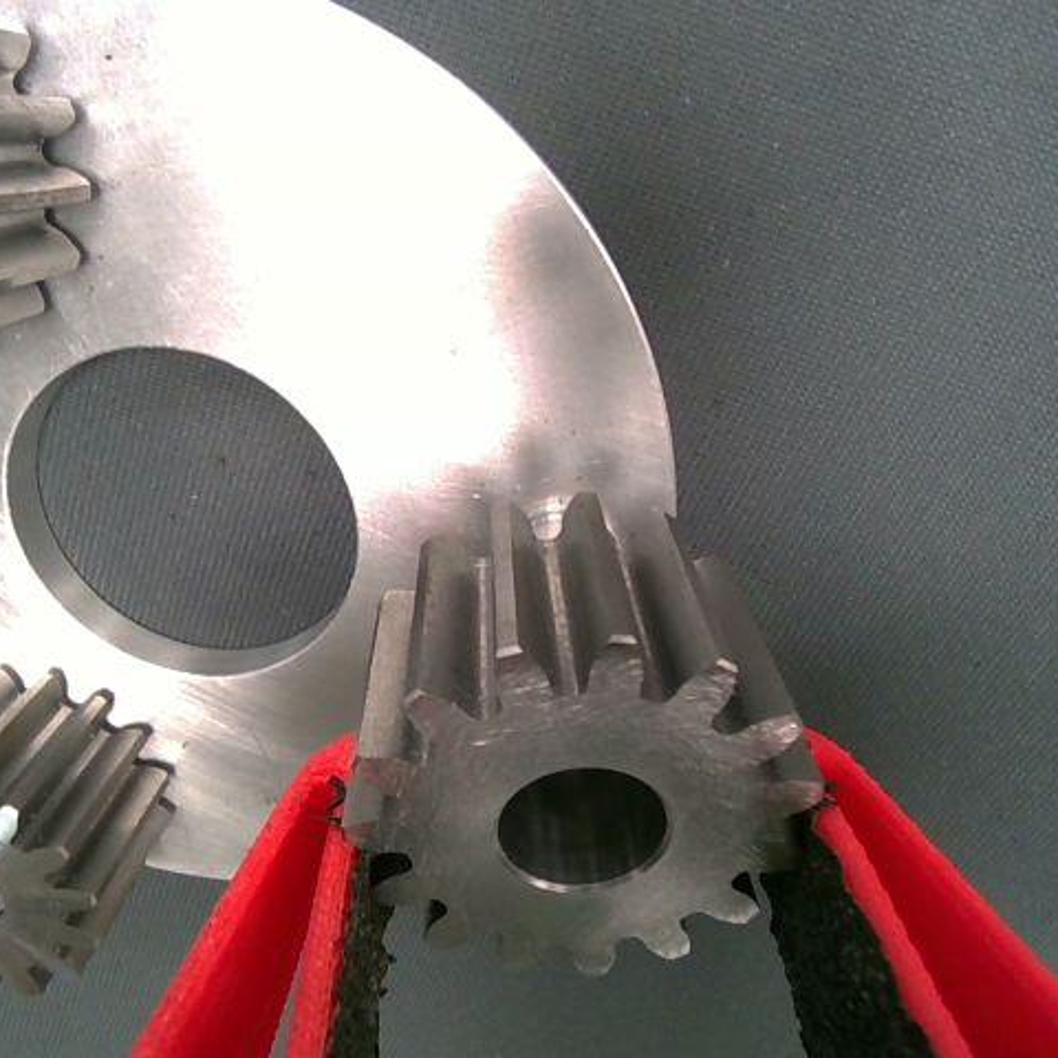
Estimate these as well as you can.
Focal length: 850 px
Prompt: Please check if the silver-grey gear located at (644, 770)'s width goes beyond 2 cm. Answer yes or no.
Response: Yes

